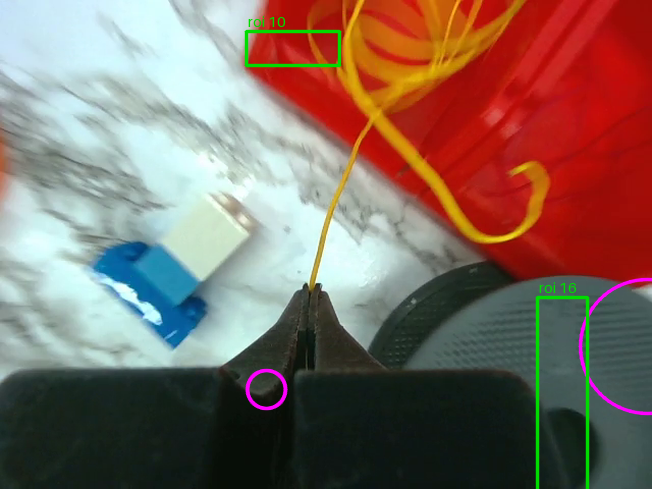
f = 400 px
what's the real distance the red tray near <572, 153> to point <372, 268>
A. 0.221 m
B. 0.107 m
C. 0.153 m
C
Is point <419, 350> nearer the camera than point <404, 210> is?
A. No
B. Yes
B
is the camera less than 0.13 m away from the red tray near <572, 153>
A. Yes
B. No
B
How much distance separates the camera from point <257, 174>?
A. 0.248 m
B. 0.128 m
A
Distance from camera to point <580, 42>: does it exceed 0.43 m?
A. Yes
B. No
B
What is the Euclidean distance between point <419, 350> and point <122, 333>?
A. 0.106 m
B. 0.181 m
B
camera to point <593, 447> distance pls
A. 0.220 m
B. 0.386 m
A
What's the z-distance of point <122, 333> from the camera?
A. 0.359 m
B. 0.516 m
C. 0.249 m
C
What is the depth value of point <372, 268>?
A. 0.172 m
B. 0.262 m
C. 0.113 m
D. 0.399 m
B
